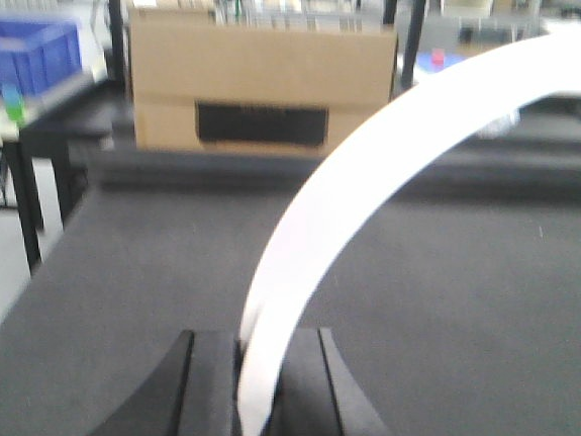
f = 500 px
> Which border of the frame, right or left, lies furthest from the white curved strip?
left
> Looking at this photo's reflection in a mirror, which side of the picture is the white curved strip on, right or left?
left
